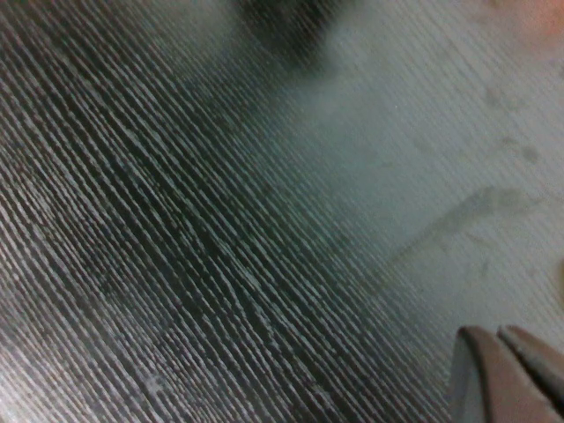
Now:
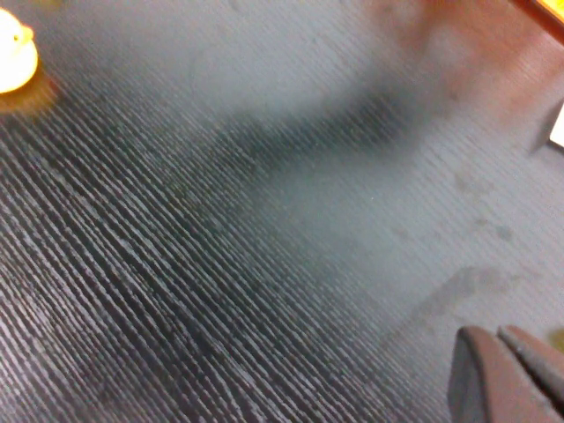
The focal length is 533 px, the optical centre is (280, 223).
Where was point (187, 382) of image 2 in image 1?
[191, 279]
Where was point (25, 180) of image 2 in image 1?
[26, 57]
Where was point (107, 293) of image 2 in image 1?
[111, 184]
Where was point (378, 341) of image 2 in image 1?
[388, 254]
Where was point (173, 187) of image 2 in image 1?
[184, 77]
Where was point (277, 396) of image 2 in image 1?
[281, 300]
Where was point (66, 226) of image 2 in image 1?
[69, 111]
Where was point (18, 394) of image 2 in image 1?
[17, 279]
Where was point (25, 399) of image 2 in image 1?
[25, 285]
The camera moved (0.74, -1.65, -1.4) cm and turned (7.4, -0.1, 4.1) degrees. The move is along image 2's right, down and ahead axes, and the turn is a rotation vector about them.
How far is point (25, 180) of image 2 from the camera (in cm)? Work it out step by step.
Same point in image 1: (26, 57)
Lens distortion: small
With the camera's turn undone = (26, 57) rotated by (-7.4, 0.1, -4.1) degrees = (26, 148)
Disparity in y = 148 - 180 = -32 px
Pixels from centre = 148 - 223 = -75 px
Depth = (focal length * move down - pixels from centre * move ahead) / disparity = (533 * (-1.65) - (-75) * (-1.4)) / (-32) = (-879.45 - 105) / (-32) = -984.45 / (-32) = 30.8 cm
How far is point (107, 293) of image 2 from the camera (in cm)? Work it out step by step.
Same point in image 1: (111, 184)
Lens distortion: small
With the camera's turn undone = (111, 184) rotated by (-7.4, 0.1, -4.1) degrees = (112, 265)
Disparity in y = 265 - 293 = -28 px
Pixels from centre = 265 - 223 = 42 px
Depth = (focal length * move down - pixels from centre * move ahead) / disparity = (533 * (-1.65) - 42 * (-1.4)) / (-28) = (-879.45 - (-58.8)) / (-28) = -820.65 / (-28) = 29.3 cm
